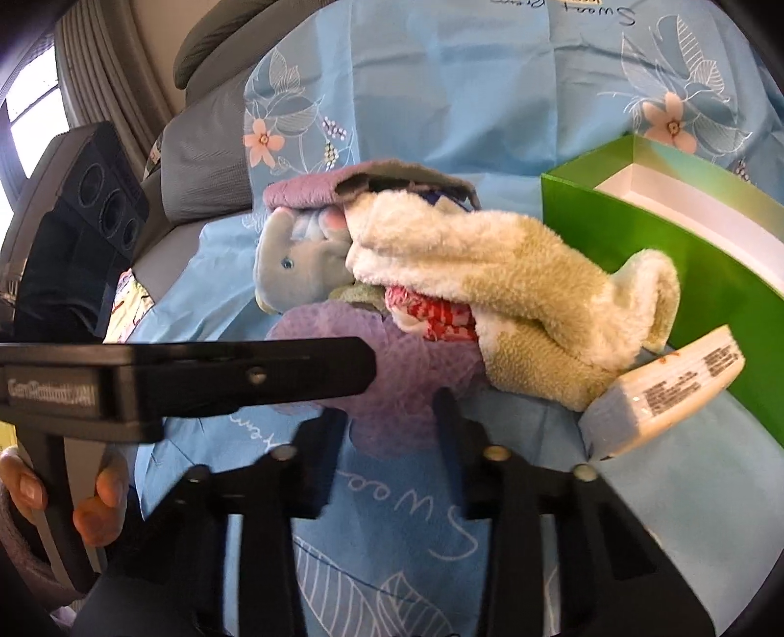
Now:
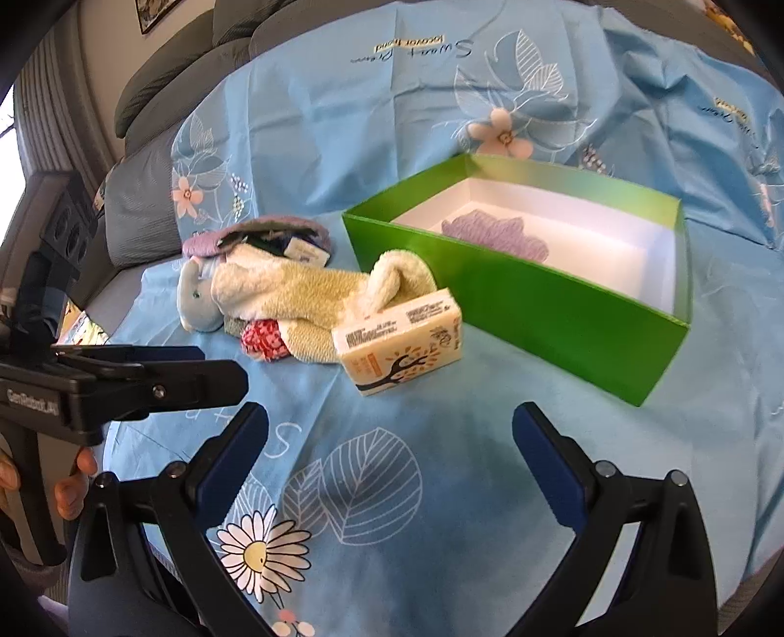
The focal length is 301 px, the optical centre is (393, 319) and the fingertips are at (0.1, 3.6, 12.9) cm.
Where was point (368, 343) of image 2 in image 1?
[674, 407]
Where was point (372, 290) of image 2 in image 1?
[642, 306]
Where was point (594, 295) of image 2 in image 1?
out of view
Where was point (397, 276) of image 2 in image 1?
[658, 289]
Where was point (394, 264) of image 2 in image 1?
[659, 272]
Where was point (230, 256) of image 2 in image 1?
[355, 208]
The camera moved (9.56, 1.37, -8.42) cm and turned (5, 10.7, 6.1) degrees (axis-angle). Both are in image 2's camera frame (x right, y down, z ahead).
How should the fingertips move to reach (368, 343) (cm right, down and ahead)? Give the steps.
Match in image 1: (674, 407)
Lens distortion: too large to triangulate
Depth: about 16.0 cm
Right of the camera = (x - centre x) * depth / focal length = (368 - 393) * 16.0 / 301 = -1.3 cm
Down from the camera = (y - centre y) * depth / focal length = (343 - 319) * 16.0 / 301 = 1.3 cm
Offset = (right, down, depth) - fingertips = (-1.3, 1.3, 16.0) - (0.1, 3.6, 12.9) = (-1.4, -2.3, 3.1) cm
Between the fingers? no
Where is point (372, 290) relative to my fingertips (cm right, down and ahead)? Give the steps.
Match in image 1: (642, 306)
Lens distortion: too large to triangulate
Depth: about 19.4 cm
Right of the camera = (x - centre x) * depth / focal length = (372 - 393) * 19.4 / 301 = -1.4 cm
Down from the camera = (y - centre y) * depth / focal length = (290 - 319) * 19.4 / 301 = -1.9 cm
Offset = (right, down, depth) - fingertips = (-1.4, -1.9, 19.4) - (0.1, 3.6, 12.9) = (-1.5, -5.5, 6.5) cm
Between the fingers? no
